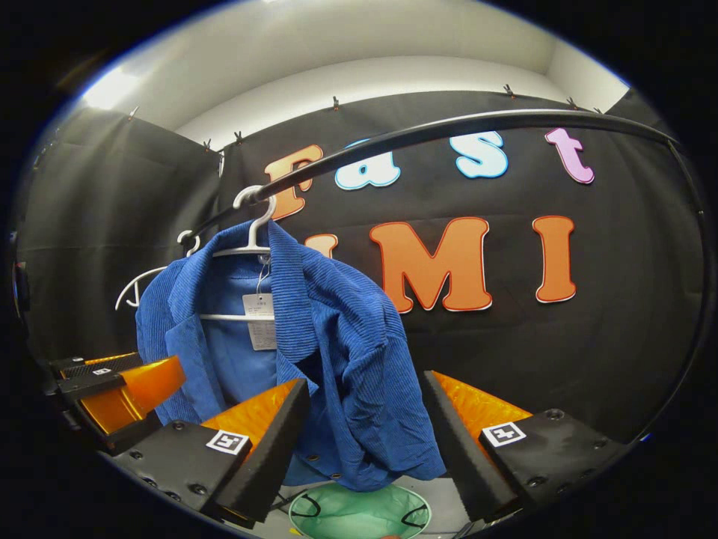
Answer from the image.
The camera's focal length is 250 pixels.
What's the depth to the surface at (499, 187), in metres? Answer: Approximately 0.650 metres.
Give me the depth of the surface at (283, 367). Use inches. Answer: It's 10.2 inches away.
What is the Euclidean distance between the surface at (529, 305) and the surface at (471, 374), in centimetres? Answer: Estimated: 32.0 centimetres.
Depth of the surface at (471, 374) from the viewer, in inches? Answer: It's 26.5 inches away.
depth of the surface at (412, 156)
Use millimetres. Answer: 736 millimetres.
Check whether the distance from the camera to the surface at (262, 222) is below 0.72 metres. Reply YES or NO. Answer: YES
